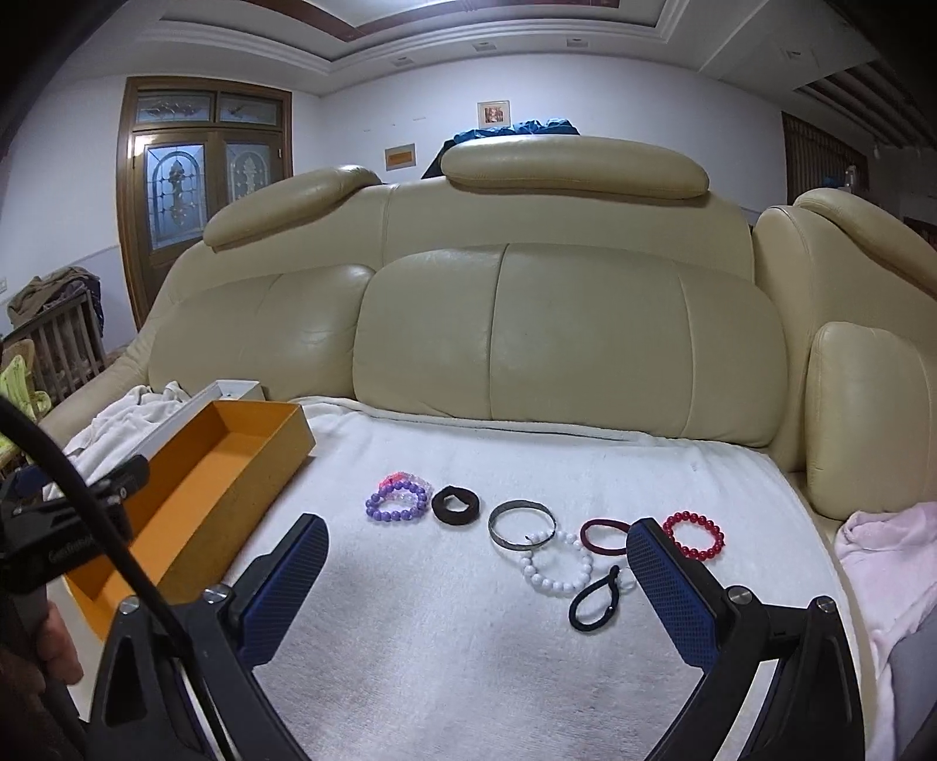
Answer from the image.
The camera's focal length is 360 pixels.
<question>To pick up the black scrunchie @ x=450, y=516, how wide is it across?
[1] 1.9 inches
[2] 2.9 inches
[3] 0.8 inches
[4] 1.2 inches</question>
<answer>1</answer>
